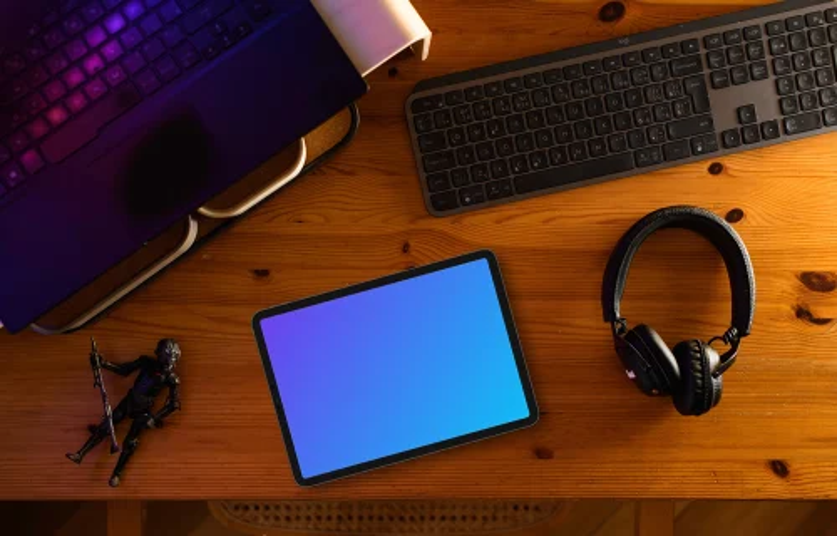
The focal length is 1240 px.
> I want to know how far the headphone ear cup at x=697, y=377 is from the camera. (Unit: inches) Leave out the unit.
45.1
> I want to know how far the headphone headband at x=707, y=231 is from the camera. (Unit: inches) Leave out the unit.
47.4
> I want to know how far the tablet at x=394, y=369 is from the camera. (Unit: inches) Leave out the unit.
48.1
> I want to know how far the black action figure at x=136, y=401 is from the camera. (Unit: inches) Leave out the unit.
47.3
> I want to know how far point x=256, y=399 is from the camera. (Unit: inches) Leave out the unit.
48.2
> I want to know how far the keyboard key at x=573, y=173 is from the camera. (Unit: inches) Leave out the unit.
48.0
